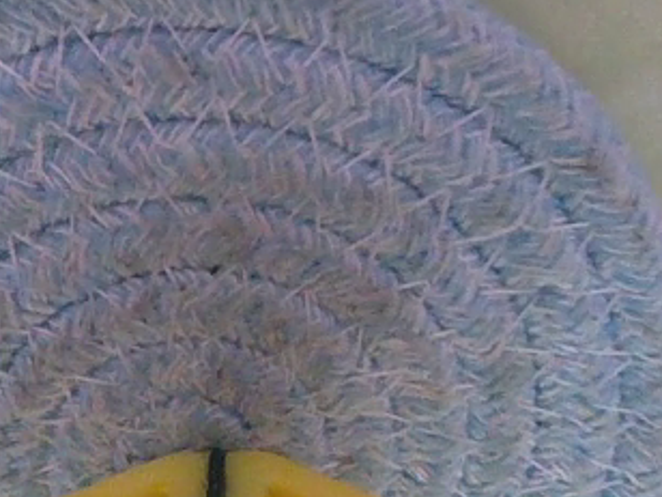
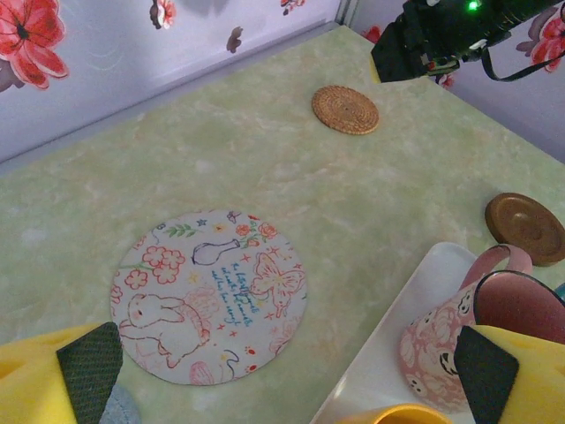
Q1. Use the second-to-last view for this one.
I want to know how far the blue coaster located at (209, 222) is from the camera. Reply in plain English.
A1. The blue coaster located at (209, 222) sits about 8 centimeters away.

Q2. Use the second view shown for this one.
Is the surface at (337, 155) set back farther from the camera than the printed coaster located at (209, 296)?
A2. Yep

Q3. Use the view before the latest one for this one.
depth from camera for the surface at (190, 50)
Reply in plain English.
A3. Roughly 8 centimeters from the viewpoint.

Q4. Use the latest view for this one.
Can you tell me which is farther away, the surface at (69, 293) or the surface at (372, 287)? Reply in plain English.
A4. That's the surface at (372, 287).

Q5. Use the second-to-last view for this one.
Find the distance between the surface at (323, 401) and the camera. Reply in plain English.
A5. The surface at (323, 401) sits about 9 centimeters away.

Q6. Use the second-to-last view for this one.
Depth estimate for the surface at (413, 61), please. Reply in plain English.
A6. It's 8 centimeters away.

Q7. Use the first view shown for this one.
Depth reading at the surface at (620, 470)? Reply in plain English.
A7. Its depth is about 10 centimeters.

